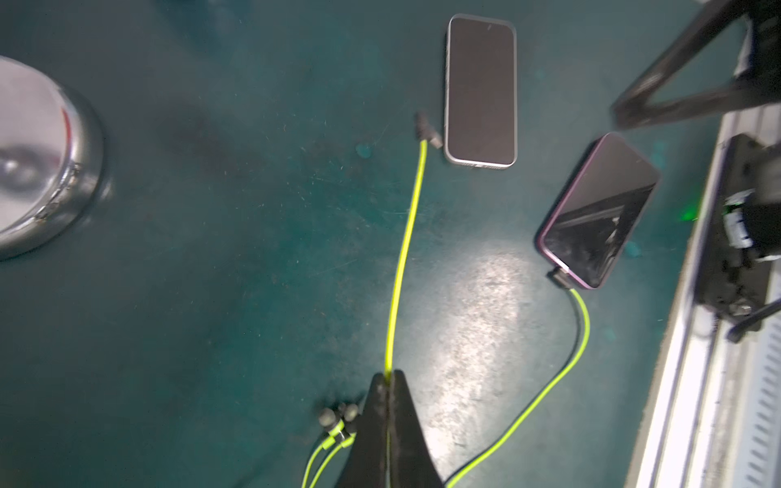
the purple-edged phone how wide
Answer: 7.9 cm
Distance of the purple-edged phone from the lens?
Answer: 27.3 cm
